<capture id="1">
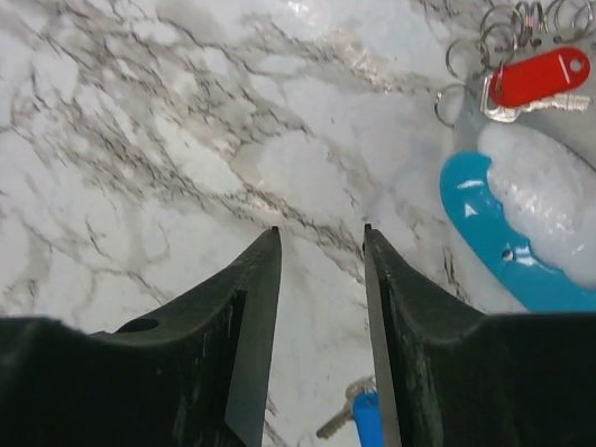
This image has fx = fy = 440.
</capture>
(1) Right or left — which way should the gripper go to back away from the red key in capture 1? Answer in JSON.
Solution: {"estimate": "left"}
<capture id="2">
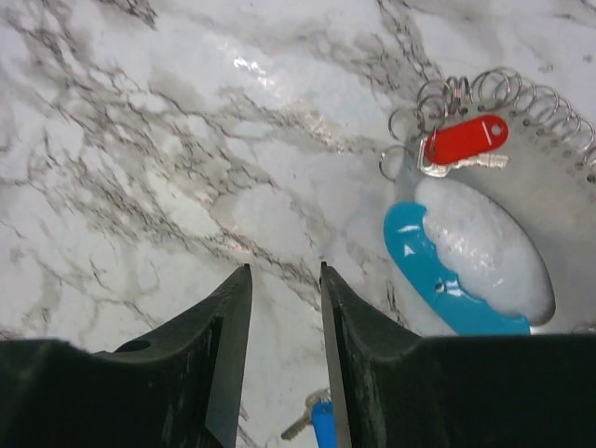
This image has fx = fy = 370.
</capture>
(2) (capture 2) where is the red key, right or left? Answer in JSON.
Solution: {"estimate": "right"}
